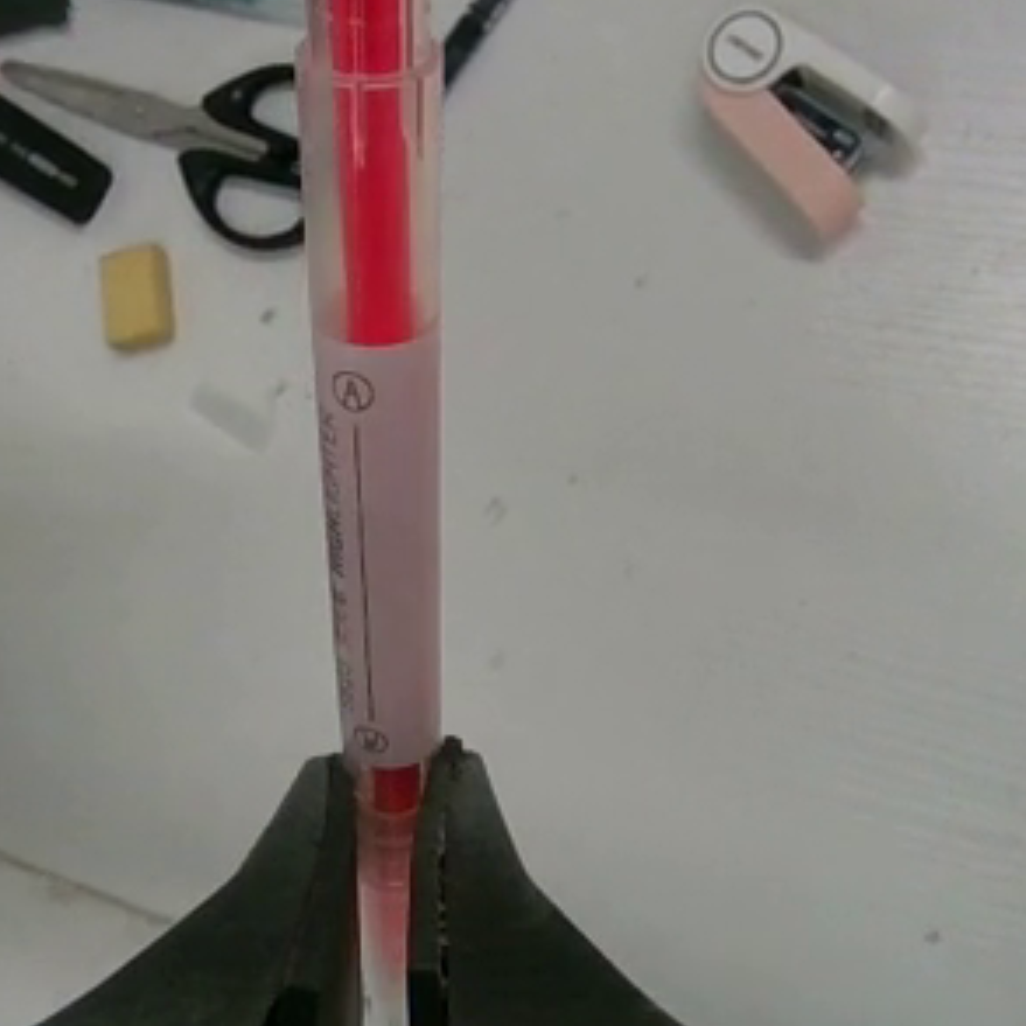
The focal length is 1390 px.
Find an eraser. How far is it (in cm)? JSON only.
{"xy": [138, 278], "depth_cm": 47.9}
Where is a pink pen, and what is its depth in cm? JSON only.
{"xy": [369, 54], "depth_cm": 8.8}
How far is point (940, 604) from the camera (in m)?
0.39
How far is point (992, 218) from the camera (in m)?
0.39
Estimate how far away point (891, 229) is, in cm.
40.0
